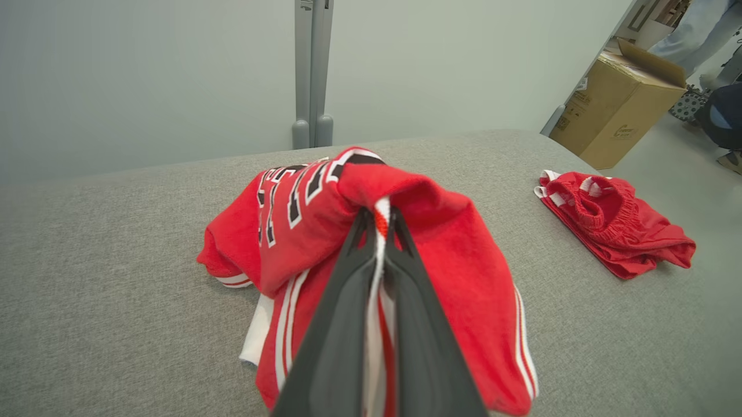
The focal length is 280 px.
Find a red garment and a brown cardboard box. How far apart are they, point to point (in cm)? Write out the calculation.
Red garment: at (629, 236), depth ≈ 28.6 cm
Brown cardboard box: at (635, 88), depth ≈ 80.6 cm
Gap in the image plane ≈ 63.7 cm
Depth gap = 80.6 − 28.6 = 52.0 cm
Distance = √(gap in the image plane² + depth gap²) = √(63.7² + 52.0²) = 82.2 cm
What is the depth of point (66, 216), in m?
0.207
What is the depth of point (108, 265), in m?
0.188
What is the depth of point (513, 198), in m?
0.338
